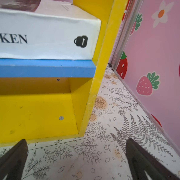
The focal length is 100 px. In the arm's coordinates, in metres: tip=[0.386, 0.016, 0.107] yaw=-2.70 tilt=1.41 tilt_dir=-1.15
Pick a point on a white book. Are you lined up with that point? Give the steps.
White book: pixel (12, 39)
Spot straight below the gripper: (67, 178)
Error right in the picture ≈ -0.064 m
Error up in the picture ≈ 0.048 m
Picture right, in the arm's axes = (cos(yaw), sin(yaw)) = (cos(-2.70), sin(-2.70)) = (-0.904, -0.427)
Picture up, in the arm's axes = (-sin(yaw), cos(yaw)) = (0.427, -0.904)
Move = error right * picture right + error up * picture up = -0.064 * (-0.904, -0.427) + 0.048 * (0.427, -0.904) = (0.078, -0.016) m
Goal = tip + move = (0.386, 0.016) + (0.078, -0.016) = (0.464, 0.000) m
Length of the move = sqrt(0.078^2 + (-0.016)^2) = 0.080 m
Lined up (within 0.02 m)? 0.080 >= 0.02, so no
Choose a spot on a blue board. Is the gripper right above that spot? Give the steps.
Blue board: pixel (12, 68)
Spot straight below the gripper: (67, 178)
Error right in the picture ≈ -0.066 m
Error up in the picture ≈ 0.041 m
Picture right, in the arm's axes = (cos(yaw), sin(yaw)) = (cos(-2.70), sin(-2.70)) = (-0.904, -0.427)
Picture up, in the arm's axes = (-sin(yaw), cos(yaw)) = (0.427, -0.904)
Move = error right * picture right + error up * picture up = -0.066 * (-0.904, -0.427) + 0.041 * (0.427, -0.904) = (0.077, -0.009) m
Goal = tip + move = (0.386, 0.016) + (0.077, -0.009) = (0.463, 0.007) m
Length of the move = sqrt(0.077^2 + (-0.009)^2) = 0.078 m
Lined up (within 0.02 m)? 0.078 >= 0.02, so no
